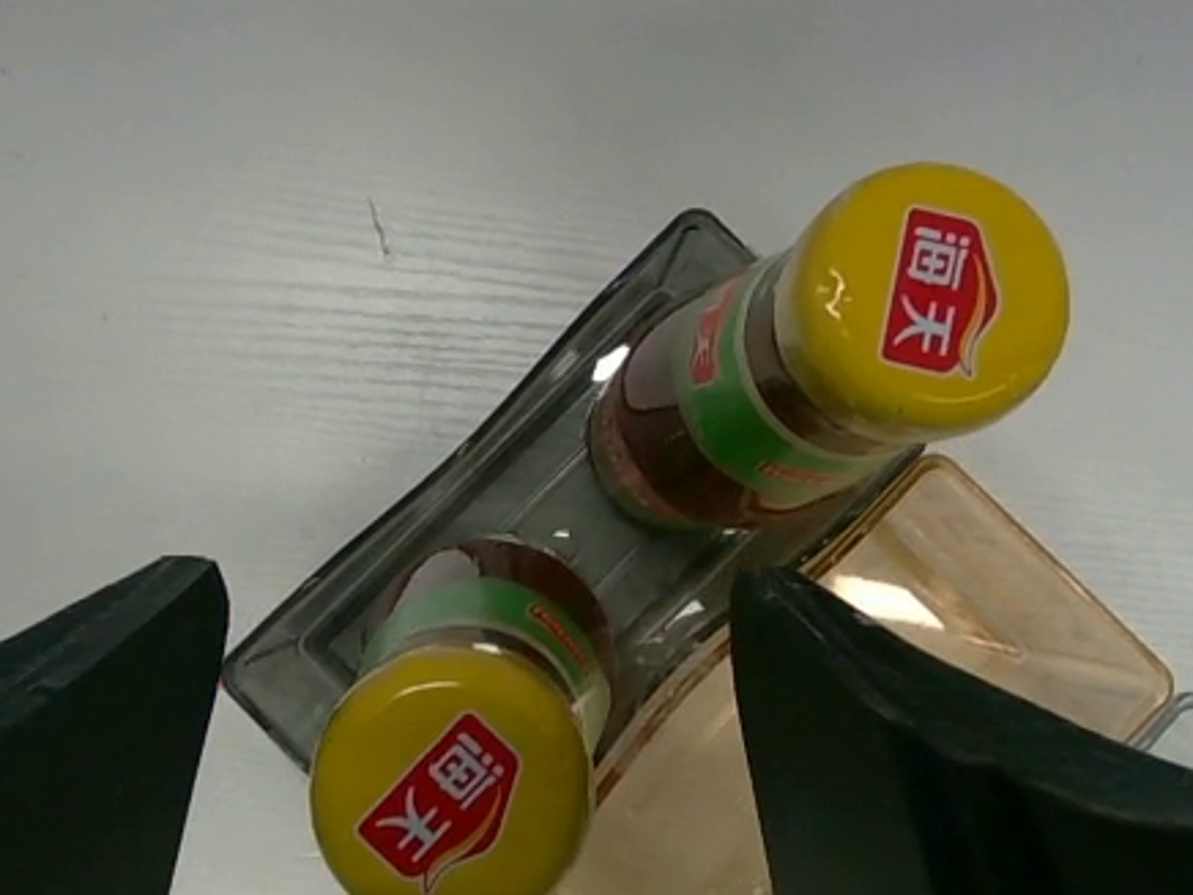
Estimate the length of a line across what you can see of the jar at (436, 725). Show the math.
Physical size: about 3.0 cm
Opposite edges: (346, 696), (593, 778)
Size in the image = sqrt((593 - 346)^2 + (778 - 696)^2) = 260 px
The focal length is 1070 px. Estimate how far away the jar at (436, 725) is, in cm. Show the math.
Distance = focal length * physical size / size in the image = 1070 * 3.0 / 260 = 12.3 cm
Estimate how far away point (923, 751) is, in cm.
8.1
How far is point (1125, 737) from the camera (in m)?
0.246
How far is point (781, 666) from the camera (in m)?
0.122
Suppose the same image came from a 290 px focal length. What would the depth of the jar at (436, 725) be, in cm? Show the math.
Distance = focal length * physical size / size in the image = 290 * 3.0 / 260 = 3.3 cm
